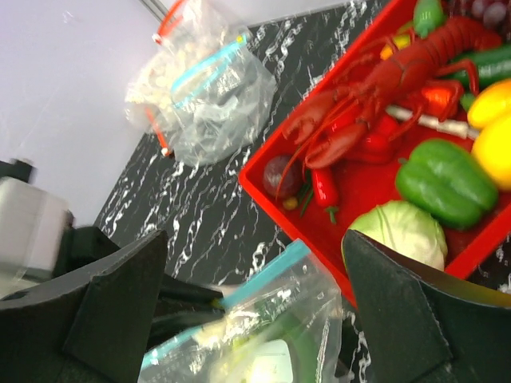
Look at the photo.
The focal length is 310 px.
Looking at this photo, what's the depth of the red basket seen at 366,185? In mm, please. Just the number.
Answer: 415
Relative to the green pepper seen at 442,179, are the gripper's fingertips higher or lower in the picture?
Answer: lower
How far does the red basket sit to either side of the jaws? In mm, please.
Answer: right: 145
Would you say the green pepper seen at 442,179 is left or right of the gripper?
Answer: right
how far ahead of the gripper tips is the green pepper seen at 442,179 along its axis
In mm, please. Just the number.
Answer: 123
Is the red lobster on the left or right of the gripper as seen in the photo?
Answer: right
